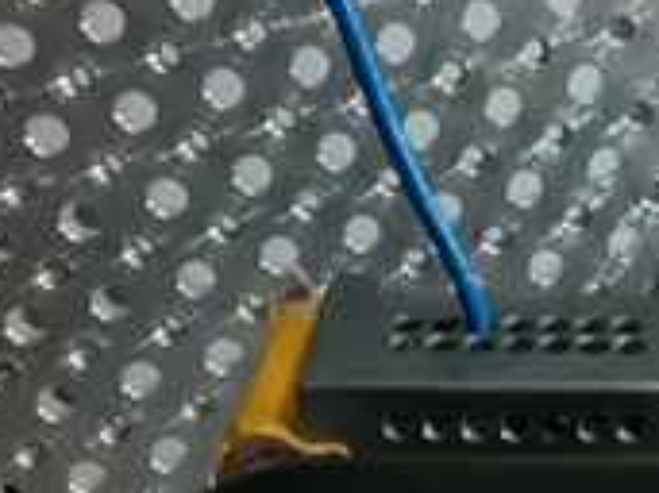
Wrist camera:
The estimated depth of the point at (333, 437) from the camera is 120 millimetres.
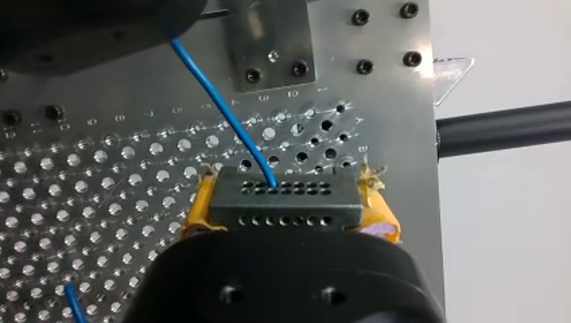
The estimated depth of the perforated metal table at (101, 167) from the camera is 293 millimetres.
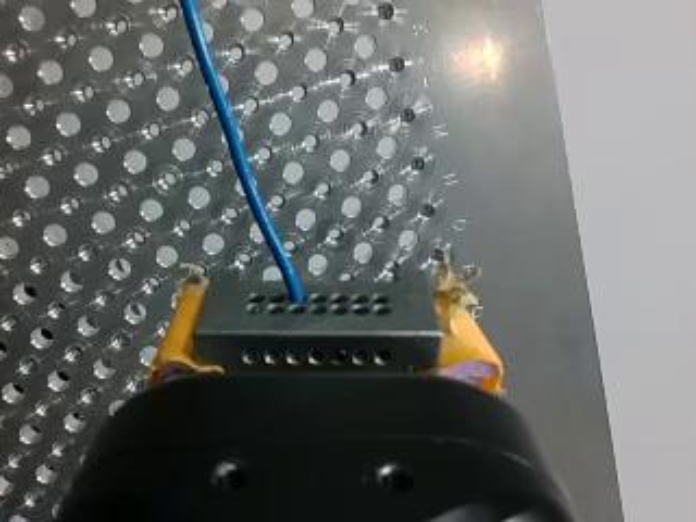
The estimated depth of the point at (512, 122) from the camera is 270 millimetres.
